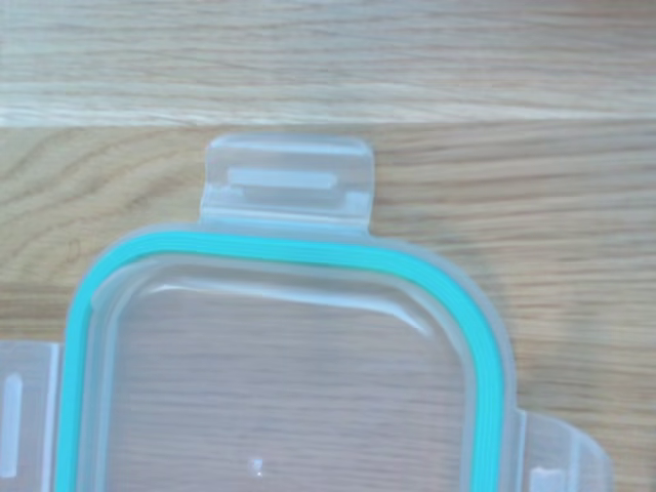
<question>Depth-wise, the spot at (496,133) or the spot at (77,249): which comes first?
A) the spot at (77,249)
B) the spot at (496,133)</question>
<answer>B</answer>
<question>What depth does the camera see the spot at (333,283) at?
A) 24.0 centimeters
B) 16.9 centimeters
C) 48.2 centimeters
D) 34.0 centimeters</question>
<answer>B</answer>
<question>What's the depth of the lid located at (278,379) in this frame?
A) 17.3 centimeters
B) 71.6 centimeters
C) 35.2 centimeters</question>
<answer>A</answer>
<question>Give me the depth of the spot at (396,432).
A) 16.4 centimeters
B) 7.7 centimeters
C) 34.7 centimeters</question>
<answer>A</answer>
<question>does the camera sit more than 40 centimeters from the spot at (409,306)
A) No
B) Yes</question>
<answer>A</answer>
